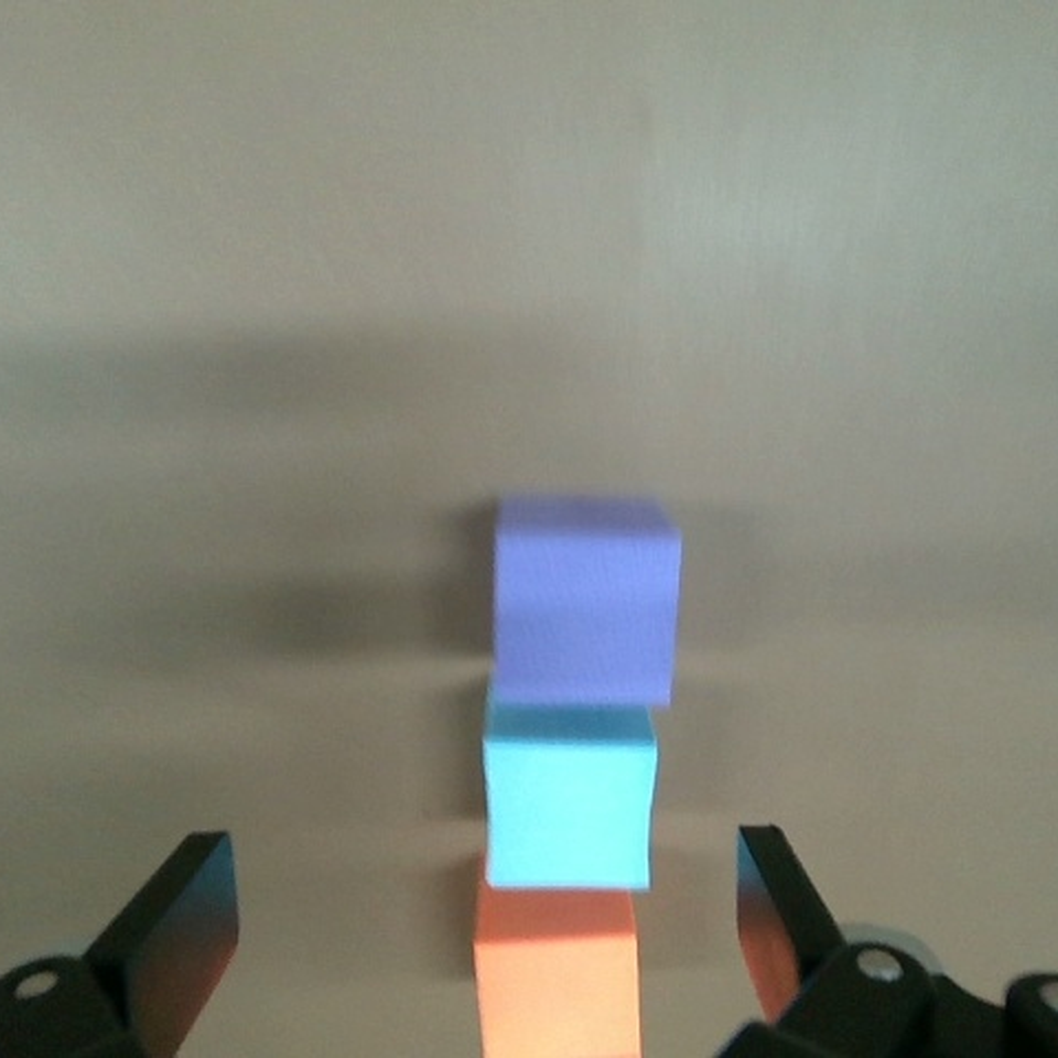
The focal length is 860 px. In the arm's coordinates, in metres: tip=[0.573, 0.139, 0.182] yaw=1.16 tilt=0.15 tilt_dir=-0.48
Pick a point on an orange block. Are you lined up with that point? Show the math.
Orange block: at (560, 984)
Going straight down, the gripper lands at: (509, 618)
Gap right in the picture ≈ 0.016 m
Gap up in the picture ≈ -0.154 m
Picture right, in the arm's axes = (cos(yaw), sin(yaw)) = (cos(1.16), sin(1.16)) = (0.399, 0.917)
Picture up, in the arm's axes = (-sin(yaw), cos(yaw)) = (-0.917, 0.399)
Move = gap right · picture right + gap up · picture up = 0.016 · (0.399, 0.917) + (-0.154) · (-0.917, 0.399) = (0.148, -0.047) m
Goal = tip + move = (0.573, 0.139) + (0.148, -0.047) = (0.721, 0.092) m
Distance to move = √(0.148² + (-0.047)²) = 0.155 m
Lined up (within 0.02 m)? 0.155 ≥ 0.02, so no
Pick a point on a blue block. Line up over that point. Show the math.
Blue block: at (574, 794)
Going straight down, the gripper lands at: (509, 618)
Gap right in the picture ≈ 0.021 m
Gap up in the picture ≈ -0.071 m
Picture right, in the arm's axes = (cos(yaw), sin(yaw)) = (cos(1.16), sin(1.16)) = (0.399, 0.917)
Picture up, in the arm's axes = (-sin(yaw), cos(yaw)) = (-0.917, 0.399)
Move = gap right · picture right + gap up · picture up = 0.021 · (0.399, 0.917) + (-0.071) · (-0.917, 0.399) = (0.073, -0.009) m
Goal = tip + move = (0.573, 0.139) + (0.073, -0.009) = (0.646, 0.130) m
Distance to move = √(0.073² + (-0.009)²) = 0.074 m
Lined up before the move (within 0.02 m)? 0.074 ≥ 0.02, so no
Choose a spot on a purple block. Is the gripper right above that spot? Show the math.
Purple block: at (587, 600)
Going straight down, the gripper lands at: (509, 618)
Gap right in the picture ≈ 0.025 m
Gap up in the picture ≈ 0.005 m
Picture right, in the arm's axes = (cos(yaw), sin(yaw)) = (cos(1.16), sin(1.16)) = (0.399, 0.917)
Picture up, in the arm's axes = (-sin(yaw), cos(yaw)) = (-0.917, 0.399)
Move = gap right · picture right + gap up · picture up = 0.025 · (0.399, 0.917) + 0.005 · (-0.917, 0.399) = (0.005, 0.025) m
Goal = tip + move = (0.573, 0.139) + (0.005, 0.025) = (0.578, 0.164) m
Distance to move = √(0.005² + 0.025²) = 0.025 m
Lined up (within 0.02 m)? 0.025 ≥ 0.02, so no
